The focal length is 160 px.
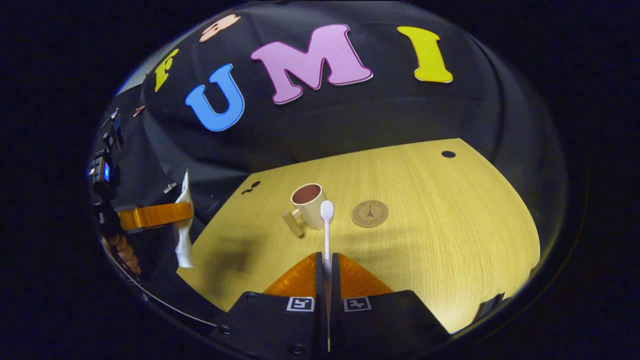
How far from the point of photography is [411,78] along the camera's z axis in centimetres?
36.7

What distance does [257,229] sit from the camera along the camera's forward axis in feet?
1.523

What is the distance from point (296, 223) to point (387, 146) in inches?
20.31

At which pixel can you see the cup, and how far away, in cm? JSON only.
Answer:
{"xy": [309, 204], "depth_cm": 33.5}

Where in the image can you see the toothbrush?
(326, 225)

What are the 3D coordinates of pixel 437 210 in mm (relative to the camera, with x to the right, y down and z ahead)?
(277, 70, 302)

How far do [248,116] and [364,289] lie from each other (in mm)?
669

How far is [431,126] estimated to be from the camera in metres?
0.502

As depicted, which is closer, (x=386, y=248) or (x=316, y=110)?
(x=386, y=248)

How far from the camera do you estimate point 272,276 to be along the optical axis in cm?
30.2

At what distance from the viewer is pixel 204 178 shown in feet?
2.452

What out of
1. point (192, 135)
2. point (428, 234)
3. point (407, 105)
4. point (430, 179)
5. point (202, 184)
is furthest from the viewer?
point (202, 184)

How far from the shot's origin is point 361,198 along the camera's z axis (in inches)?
17.10

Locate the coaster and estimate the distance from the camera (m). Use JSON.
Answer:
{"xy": [370, 213], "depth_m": 0.377}

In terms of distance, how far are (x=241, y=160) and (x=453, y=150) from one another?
3.139 feet

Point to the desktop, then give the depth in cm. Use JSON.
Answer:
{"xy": [450, 225], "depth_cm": 25.4}

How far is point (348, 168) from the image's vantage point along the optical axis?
1.931 feet

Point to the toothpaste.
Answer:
(184, 225)

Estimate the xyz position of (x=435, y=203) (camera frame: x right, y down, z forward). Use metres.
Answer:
(0.282, 0.055, 0.320)

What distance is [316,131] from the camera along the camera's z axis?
0.589 meters

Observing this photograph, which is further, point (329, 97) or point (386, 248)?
point (329, 97)

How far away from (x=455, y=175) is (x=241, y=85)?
2.635 feet
